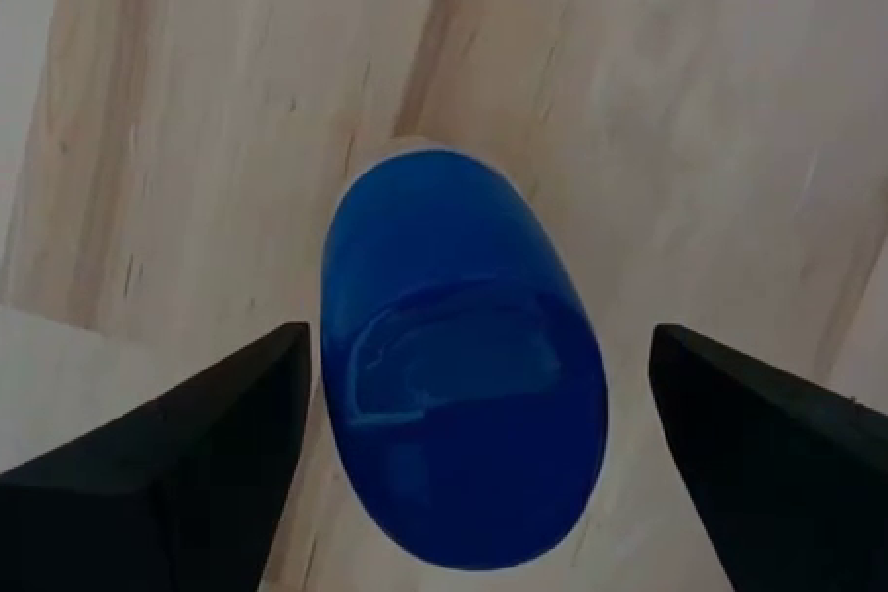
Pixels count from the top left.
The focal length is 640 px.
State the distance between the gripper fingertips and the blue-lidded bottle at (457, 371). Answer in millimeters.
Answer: Approximately 27 mm.
